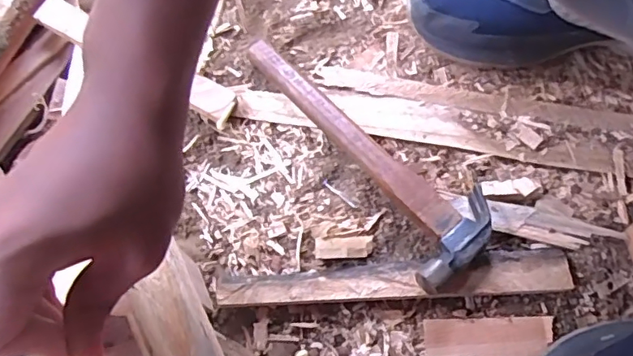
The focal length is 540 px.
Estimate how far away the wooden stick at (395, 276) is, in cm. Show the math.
Opposite edges: (217, 287), (569, 269)
Real span: about 29.1 cm
Apparent span = sqrt((569 - 217)^2 + (287 - 269)^2) = 352 px
Depth = focal length * real span / apparent span = 540 * 29.1 / 352 = 44.6 cm
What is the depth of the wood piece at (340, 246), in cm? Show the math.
Opposite edges: (314, 249), (373, 246)
Real span: about 5.0 cm
Apparent span = sqrt((373 - 314)^2 + (249 - 246)^2) = 59 px
Depth = focal length * real span / apparent span = 540 * 5.0 / 59 = 45.8 cm
